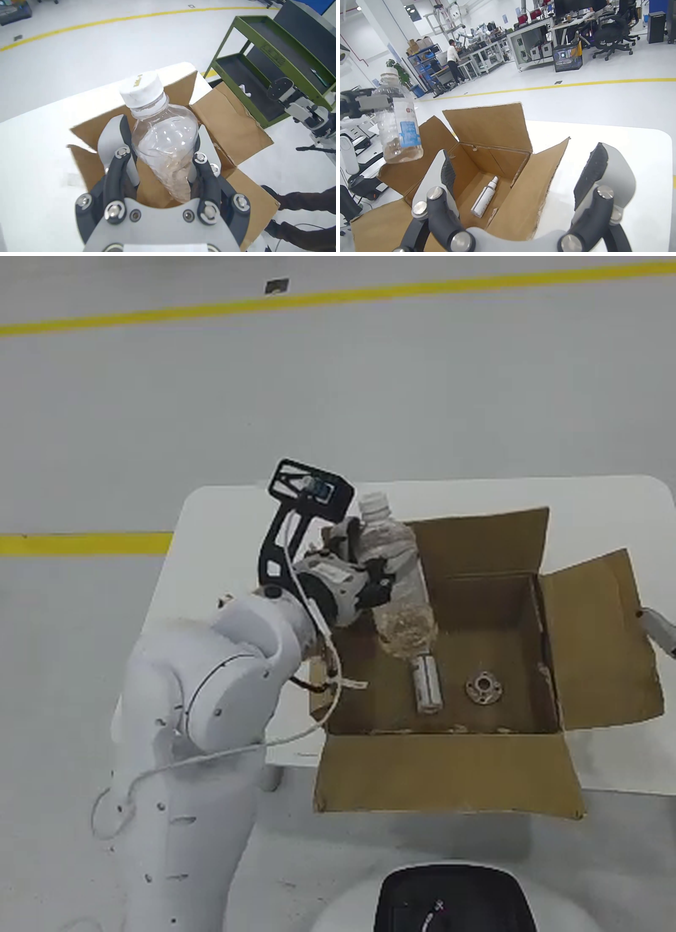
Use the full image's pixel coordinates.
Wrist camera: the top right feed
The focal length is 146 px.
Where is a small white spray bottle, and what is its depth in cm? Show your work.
Pixel: (485, 198)
Edge pixels: (475, 215), (497, 176)
Size in the image = √((497 - 475)² + (215 - 176)²) = 45 px
Actual size ≈ 13.9 cm
Depth = focal length × actual size / size in the image = 146 × 13.9 / 45 = 45.1 cm
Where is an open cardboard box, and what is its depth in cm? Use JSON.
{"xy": [489, 132], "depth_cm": 40.2}
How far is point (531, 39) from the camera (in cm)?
343.1
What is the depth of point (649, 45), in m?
2.495
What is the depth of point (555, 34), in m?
2.854
